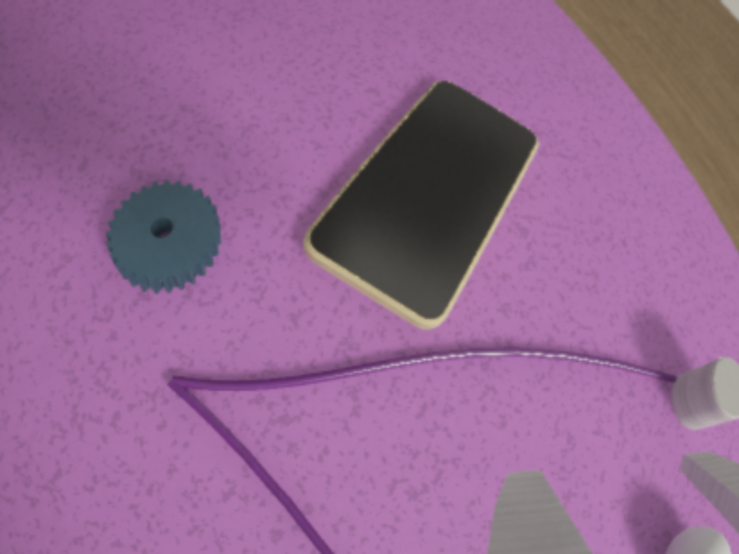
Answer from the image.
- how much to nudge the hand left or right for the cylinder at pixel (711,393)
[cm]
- 11.0 cm right, approximately.
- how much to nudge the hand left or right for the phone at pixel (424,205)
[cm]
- 3.2 cm left, approximately.
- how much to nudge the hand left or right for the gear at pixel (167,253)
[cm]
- 13.9 cm left, approximately.
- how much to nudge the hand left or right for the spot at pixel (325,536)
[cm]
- 7.3 cm left, approximately.
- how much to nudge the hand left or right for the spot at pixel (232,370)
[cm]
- 11.1 cm left, approximately.
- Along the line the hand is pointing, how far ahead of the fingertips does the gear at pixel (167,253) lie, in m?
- About 0.100 m along the axis.
